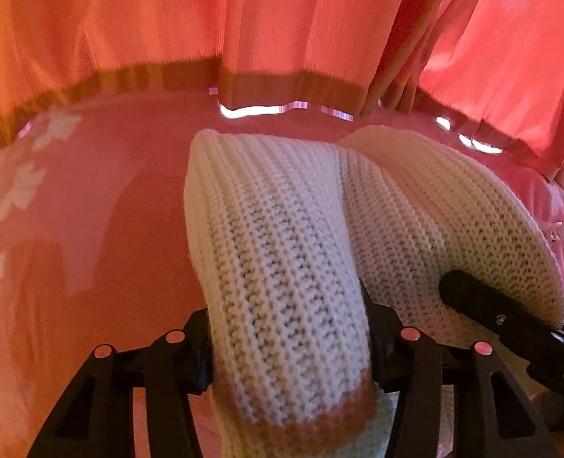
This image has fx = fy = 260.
### What is the distance between the camera and the pink cloth at [94, 214]?
24.6 cm

### Which of the knit at [284, 247] or the spot at [119, 279] is the shorter distance from the camera?
the knit at [284, 247]

### How far off is the knit at [284, 247] from the spot at [392, 390]?
6.1 cm

### depth check: the spot at [74, 205] vs the spot at [392, 390], which is farther
the spot at [74, 205]

### I'd like the distance from the camera to the spot at [294, 101].
43.3 cm

### What distance is the spot at [401, 96] from the camera at?
48.6 cm

### Determine whether the spot at [217, 281] or the spot at [358, 72] is closer to the camera.
the spot at [217, 281]

